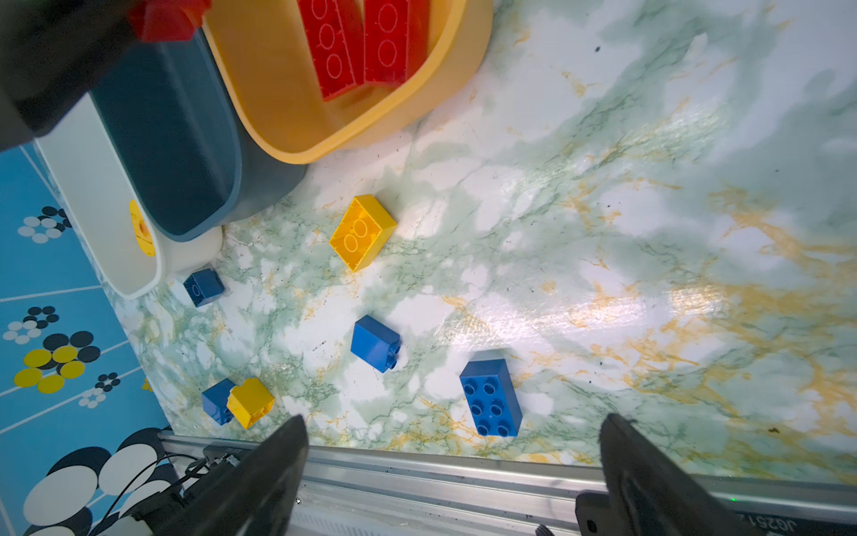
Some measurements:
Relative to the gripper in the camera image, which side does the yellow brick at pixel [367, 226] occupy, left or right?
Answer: left
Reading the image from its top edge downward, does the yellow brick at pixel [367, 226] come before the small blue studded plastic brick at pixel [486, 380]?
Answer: yes
